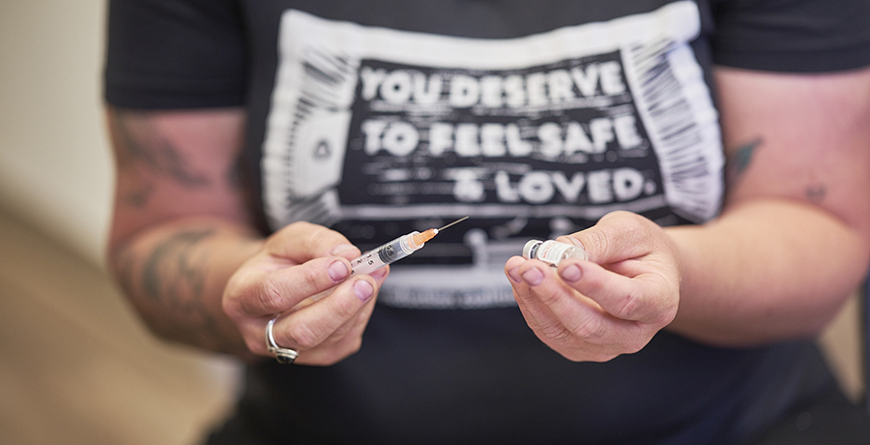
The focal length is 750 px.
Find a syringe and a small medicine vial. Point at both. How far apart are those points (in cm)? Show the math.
Syringe: pixel (394, 250), depth: about 46.9 cm
Small medicine vial: pixel (552, 252), depth: about 42.5 cm
Difference in the image plane: about 9.2 cm
Depth difference = 46.9 - 42.5 = 4.4 cm
Total distance = sqrt(difference in the image plane^2 + depth difference^2) = sqrt(9.2^2 + 4.4^2) = 10.2 cm
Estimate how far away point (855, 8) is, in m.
0.56
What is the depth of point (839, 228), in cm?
58.9
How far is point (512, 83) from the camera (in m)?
0.58
